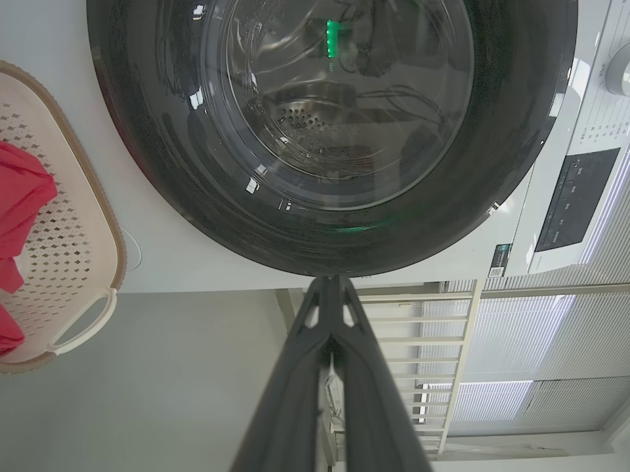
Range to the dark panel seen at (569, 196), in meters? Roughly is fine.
The dark panel seen at (569, 196) sits about 0.41 meters away.

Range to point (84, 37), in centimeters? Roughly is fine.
Approximately 36 centimeters.

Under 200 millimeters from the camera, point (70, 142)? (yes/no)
No

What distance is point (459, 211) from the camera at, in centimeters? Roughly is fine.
Roughly 39 centimeters from the viewpoint.

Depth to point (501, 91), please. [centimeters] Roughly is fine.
About 31 centimeters from the camera.

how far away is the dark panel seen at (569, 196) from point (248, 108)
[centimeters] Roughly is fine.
Around 46 centimeters.

